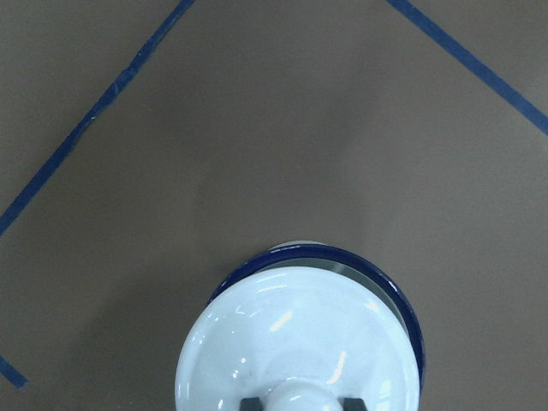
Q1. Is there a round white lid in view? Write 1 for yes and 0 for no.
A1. 1

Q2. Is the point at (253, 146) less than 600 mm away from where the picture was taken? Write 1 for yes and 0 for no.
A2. 1

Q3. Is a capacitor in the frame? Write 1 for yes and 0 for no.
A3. 0

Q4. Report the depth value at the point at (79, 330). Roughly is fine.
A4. 294 mm

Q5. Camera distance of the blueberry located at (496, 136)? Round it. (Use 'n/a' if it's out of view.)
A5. n/a

